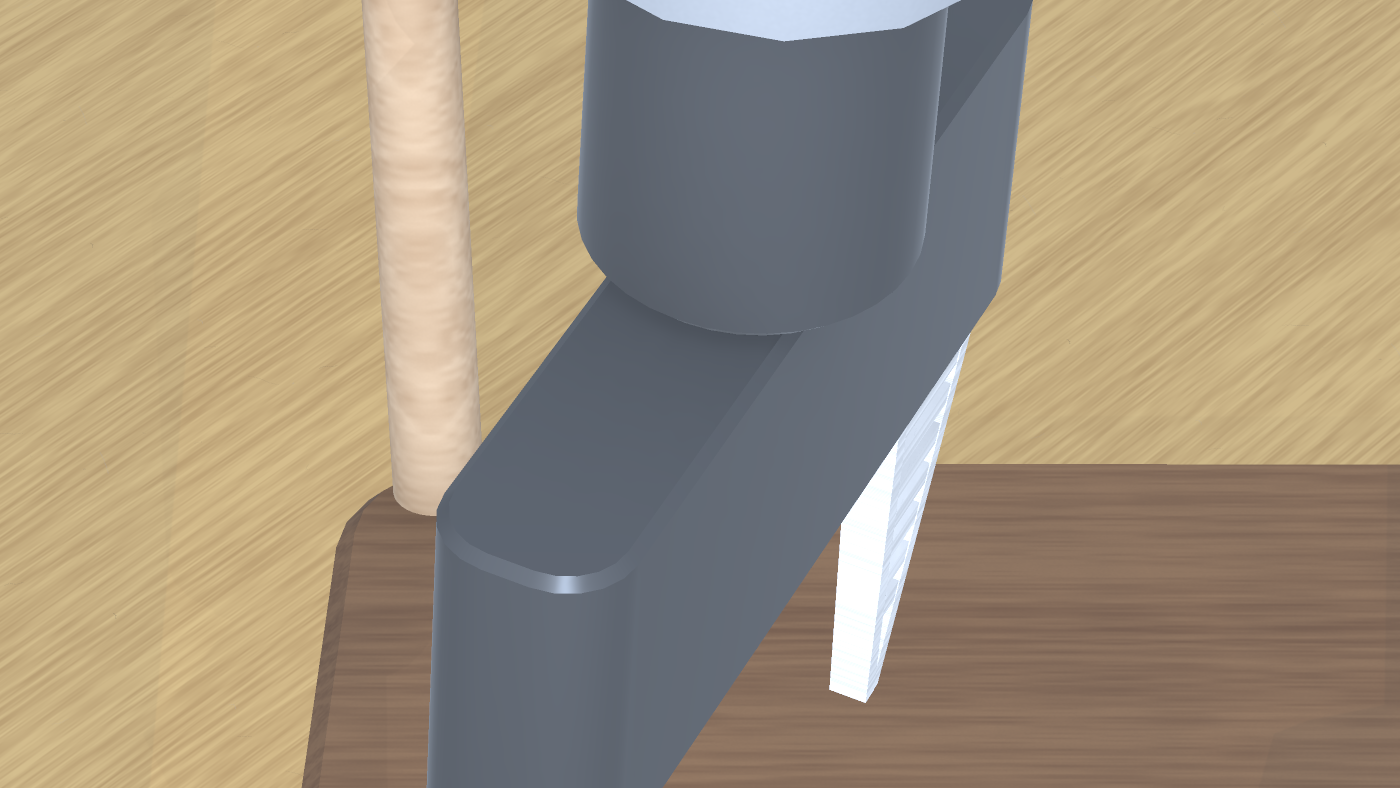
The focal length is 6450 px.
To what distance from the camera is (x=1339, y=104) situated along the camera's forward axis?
300.3 centimetres

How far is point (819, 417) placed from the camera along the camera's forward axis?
34.30 inches

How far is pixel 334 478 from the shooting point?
2.78 metres

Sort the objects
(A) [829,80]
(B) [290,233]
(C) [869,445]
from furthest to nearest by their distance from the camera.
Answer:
(B) [290,233]
(C) [869,445]
(A) [829,80]

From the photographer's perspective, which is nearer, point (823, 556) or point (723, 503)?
point (723, 503)

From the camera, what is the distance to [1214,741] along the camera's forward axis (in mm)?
1865

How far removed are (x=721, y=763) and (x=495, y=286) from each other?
105.0cm

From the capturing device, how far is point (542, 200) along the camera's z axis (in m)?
2.95

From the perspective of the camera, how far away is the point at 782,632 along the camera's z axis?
191.3 centimetres

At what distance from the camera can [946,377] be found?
3.172ft

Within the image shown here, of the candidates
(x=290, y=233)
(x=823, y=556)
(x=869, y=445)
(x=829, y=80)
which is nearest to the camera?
(x=829, y=80)

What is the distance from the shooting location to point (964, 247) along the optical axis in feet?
2.99

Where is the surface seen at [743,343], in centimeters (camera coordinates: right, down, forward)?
(0.6, -0.7, 84.5)

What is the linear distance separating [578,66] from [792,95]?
2.24 m

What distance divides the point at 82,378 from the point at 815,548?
6.476ft

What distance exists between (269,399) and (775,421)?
198.5 centimetres

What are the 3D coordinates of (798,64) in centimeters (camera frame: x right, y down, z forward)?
(1.2, -4.1, 81.2)

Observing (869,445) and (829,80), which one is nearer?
(829,80)

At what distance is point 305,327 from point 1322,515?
99.0 cm

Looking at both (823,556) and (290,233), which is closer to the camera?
(823,556)

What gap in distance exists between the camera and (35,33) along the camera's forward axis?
308.4 centimetres

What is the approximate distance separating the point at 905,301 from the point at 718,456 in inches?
2.69

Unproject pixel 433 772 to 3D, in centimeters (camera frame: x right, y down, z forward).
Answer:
(-3.5, 5.0, 84.6)
